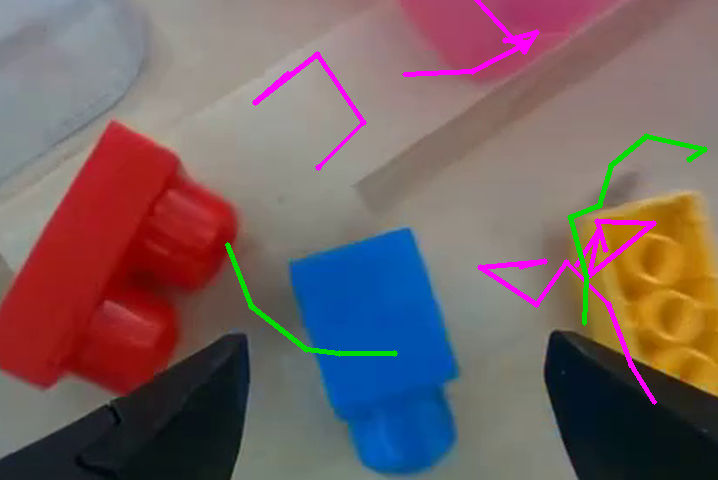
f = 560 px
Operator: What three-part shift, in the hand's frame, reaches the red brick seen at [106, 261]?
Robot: Left 6.8 cm; up 1.0 cm; forward 2.6 cm.
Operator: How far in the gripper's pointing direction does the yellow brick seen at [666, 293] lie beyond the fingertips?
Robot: Approx. 4.1 cm.
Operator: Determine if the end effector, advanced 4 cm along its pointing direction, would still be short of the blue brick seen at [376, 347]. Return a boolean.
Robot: False
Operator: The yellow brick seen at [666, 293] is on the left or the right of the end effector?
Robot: Right.
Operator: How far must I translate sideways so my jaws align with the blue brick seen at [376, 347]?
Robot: Left 0.5 cm.
